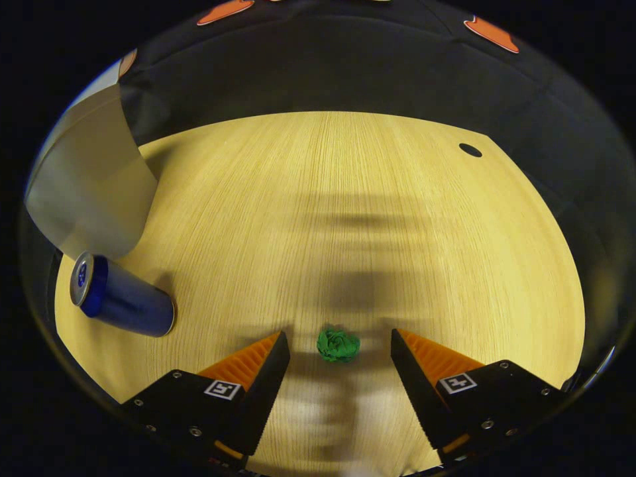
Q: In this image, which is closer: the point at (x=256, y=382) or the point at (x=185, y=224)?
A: the point at (x=256, y=382)
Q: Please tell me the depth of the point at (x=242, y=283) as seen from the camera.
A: 17.4 cm
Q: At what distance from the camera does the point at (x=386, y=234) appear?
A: 19.2 cm
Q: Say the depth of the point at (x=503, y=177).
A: 24.0 cm
